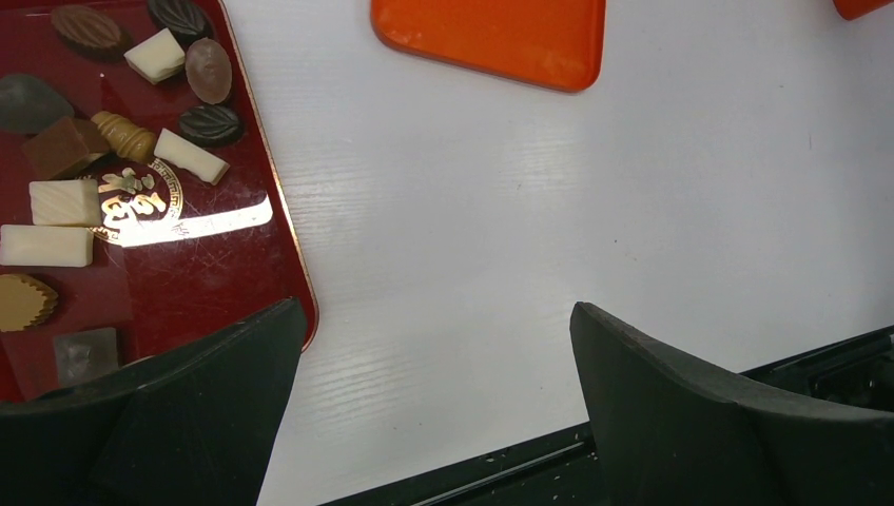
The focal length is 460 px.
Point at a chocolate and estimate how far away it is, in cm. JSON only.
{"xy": [35, 105], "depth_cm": 23.3}
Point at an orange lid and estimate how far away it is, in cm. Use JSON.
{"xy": [529, 41], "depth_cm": 35.3}
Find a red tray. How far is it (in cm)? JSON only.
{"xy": [196, 268], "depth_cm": 27.3}
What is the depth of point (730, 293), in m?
0.42
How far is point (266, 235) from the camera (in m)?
0.29
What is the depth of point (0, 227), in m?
0.23
